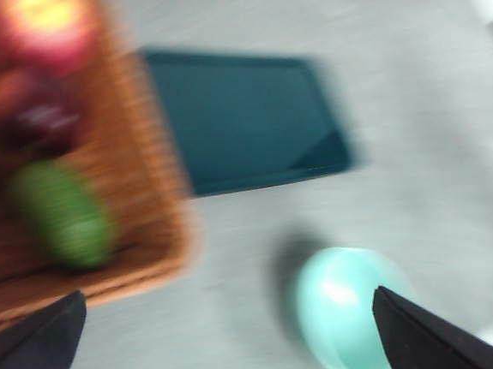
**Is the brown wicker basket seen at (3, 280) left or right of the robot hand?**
Left

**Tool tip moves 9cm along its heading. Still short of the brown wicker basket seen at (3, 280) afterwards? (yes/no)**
Yes

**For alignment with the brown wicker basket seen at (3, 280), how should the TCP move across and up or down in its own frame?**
Left by 16.0cm; down by 7.4cm

